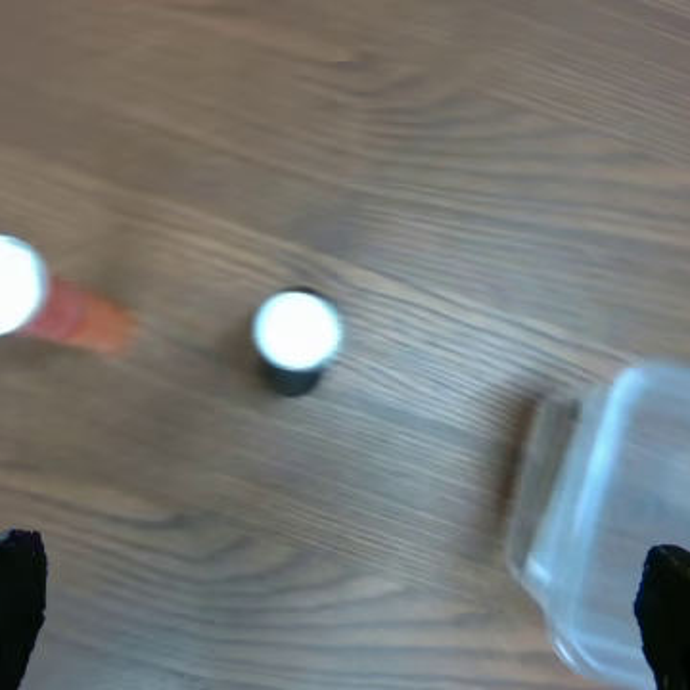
> Is the orange bottle at <41, 309> positioned less than 8 centimetres from the arm's fingertips? (Y/N)
N
> What is the fingertip distance to the small black bottle at <296, 342>?
about 14.9 centimetres
